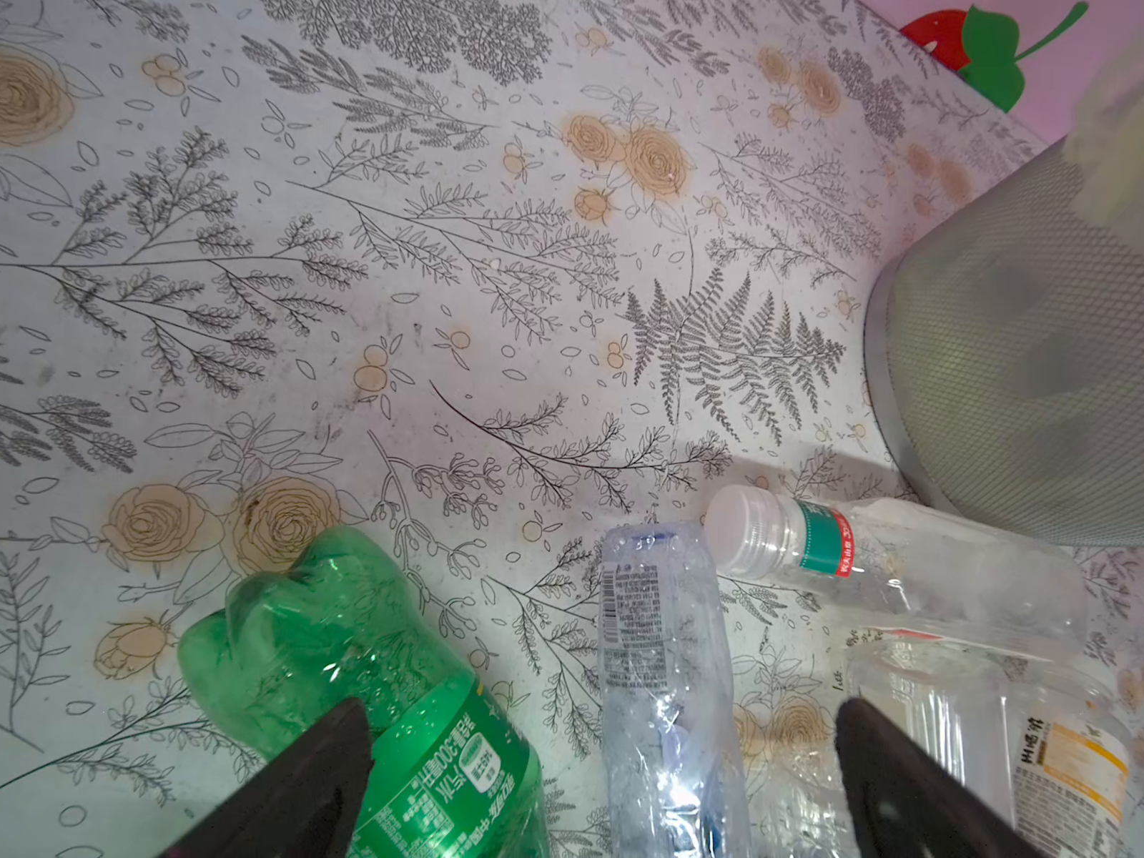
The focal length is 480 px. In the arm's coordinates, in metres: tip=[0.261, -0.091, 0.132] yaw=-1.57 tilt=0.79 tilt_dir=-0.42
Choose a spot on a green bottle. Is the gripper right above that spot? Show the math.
Green bottle: pixel (355, 668)
Where the gripper would land: (502, 638)
Gap right in the picture ~ -0.052 m
Gap up in the picture ~ 0.000 m
Picture right, in the arm's axes = (cos(yaw), sin(yaw)) = (cos(-1.57), sin(-1.57)) = (0.001, -1.000)
Picture up, in the arm's axes = (-sin(yaw), cos(yaw)) = (1.000, 0.001)
Move = gap right * picture right + gap up * picture up = -0.052 * (0.001, -1.000) + 0.000 * (1.000, 0.001) = (0.000, 0.052) m
Target = tip + move = (0.261, -0.091) + (0.000, 0.052) = (0.261, -0.039) m
Distance to move = sqrt(0.000**2 + 0.052**2) = 0.052 m
Lined up (within 0.02 m)? 0.052 >= 0.02, so no
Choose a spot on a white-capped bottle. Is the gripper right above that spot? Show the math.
White-capped bottle: pixel (868, 550)
Where the gripper would land: (502, 638)
Gap right in the picture ~ 0.157 m
Gap up in the picture ~ 0.034 m
Picture right, in the arm's axes = (cos(yaw), sin(yaw)) = (cos(-1.57), sin(-1.57)) = (0.001, -1.000)
Picture up, in the arm's axes = (-sin(yaw), cos(yaw)) = (1.000, 0.001)
Move = gap right * picture right + gap up * picture up = 0.157 * (0.001, -1.000) + 0.034 * (1.000, 0.001) = (0.034, -0.157) m
Target = tip + move = (0.261, -0.091) + (0.034, -0.157) = (0.295, -0.248) m
Distance to move = sqrt(0.034**2 + (-0.157)**2) = 0.161 m
Lined up (within 0.02 m)? 0.161 >= 0.02, so no
